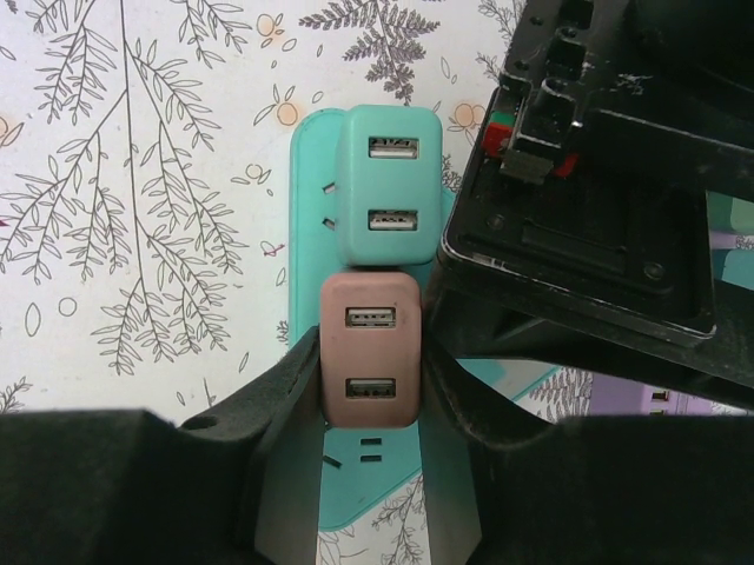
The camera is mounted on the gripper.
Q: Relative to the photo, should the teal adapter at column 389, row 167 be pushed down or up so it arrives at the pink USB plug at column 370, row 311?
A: down
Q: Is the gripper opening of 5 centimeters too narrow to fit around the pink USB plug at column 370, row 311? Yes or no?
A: no
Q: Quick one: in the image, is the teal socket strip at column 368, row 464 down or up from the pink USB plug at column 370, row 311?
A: down
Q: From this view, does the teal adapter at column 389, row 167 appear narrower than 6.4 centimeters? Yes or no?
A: yes
